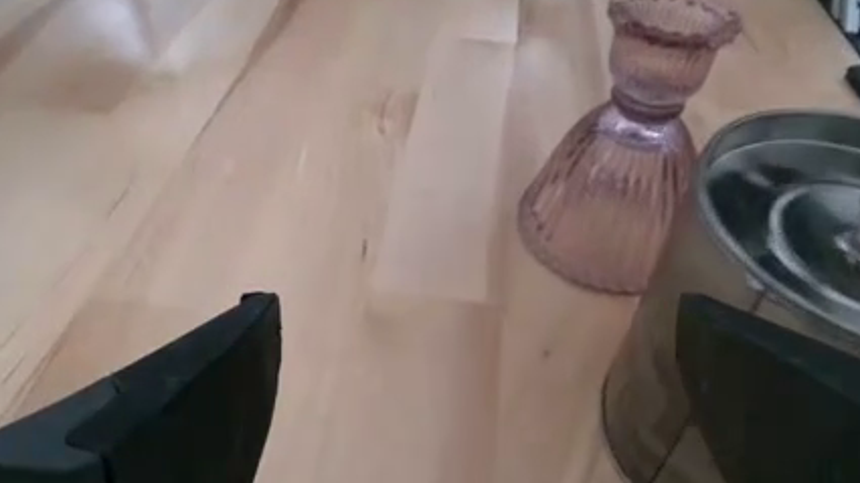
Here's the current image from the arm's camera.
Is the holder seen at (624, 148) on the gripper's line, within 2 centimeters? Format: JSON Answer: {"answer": false}
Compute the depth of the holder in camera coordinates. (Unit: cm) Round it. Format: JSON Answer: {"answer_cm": 22}
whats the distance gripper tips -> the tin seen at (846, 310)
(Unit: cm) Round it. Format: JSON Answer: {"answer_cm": 7}
